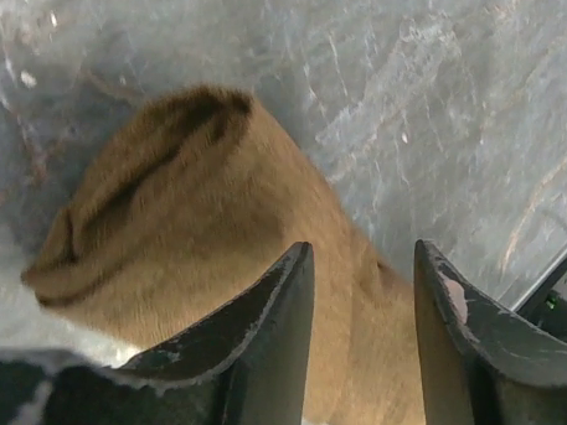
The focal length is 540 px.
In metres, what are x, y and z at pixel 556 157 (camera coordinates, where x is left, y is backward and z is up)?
(-0.219, -0.401, 0.043)

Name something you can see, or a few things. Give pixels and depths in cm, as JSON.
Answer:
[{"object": "cloth", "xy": [186, 201], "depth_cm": 14.9}]

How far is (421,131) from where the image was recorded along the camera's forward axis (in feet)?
0.856

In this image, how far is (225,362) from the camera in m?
0.072

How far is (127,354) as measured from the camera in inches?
7.62

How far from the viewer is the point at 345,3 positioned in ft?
0.643

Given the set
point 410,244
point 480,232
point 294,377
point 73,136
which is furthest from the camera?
point 480,232

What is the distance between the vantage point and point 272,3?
175mm

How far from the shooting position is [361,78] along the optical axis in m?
0.217

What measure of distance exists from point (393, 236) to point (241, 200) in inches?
5.71

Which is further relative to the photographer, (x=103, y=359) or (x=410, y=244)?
(x=410, y=244)

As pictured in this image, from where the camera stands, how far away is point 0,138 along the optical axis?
142 mm

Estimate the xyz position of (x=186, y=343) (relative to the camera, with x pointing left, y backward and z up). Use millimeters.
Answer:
(14, -83, -19)

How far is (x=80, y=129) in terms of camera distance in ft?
0.502

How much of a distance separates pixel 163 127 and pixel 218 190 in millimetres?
23

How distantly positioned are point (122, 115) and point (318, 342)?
10.0 centimetres

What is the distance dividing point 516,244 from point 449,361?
0.370 m

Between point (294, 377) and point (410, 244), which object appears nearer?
point (294, 377)
